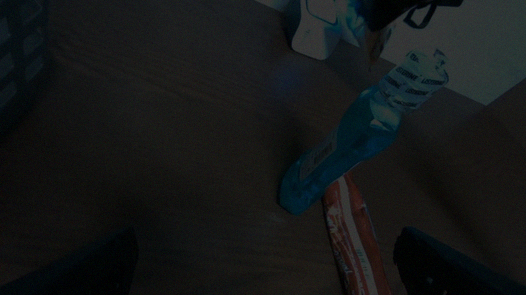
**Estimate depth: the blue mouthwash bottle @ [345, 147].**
8.3 inches

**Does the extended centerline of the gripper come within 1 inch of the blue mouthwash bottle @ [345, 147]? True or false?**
False

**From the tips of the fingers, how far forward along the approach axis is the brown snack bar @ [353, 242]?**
5.0 inches

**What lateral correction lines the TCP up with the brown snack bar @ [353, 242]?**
Right 3.5 inches

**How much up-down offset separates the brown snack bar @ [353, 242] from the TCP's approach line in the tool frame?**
Down 5.1 inches

